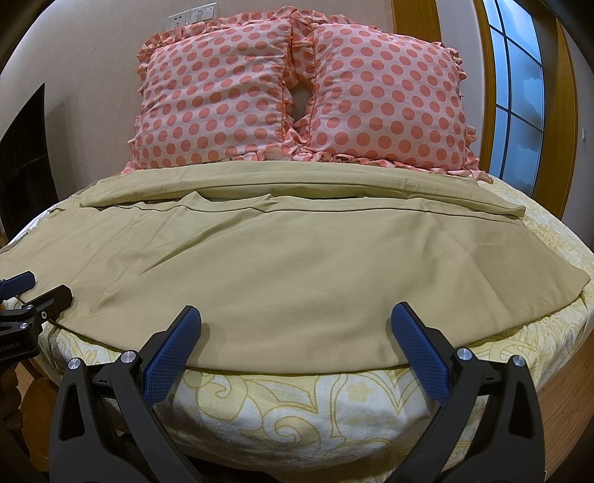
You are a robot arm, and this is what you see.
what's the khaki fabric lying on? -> a bed with a patterned cover
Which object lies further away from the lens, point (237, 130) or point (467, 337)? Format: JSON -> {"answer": "point (237, 130)"}
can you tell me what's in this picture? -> a robot's black and blue gripper fingers reach toward a khaki piece of fabric laid out on a bed, with two frilly pink polka dot pillows behind it.
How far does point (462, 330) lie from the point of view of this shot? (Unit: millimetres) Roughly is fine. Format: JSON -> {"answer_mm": 96}
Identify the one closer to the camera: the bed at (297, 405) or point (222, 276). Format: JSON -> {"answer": "bed at (297, 405)"}
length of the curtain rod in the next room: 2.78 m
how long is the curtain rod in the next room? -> the curtain rod in the next room is 2.78 m long.
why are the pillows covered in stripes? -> they're not, they have polka dots
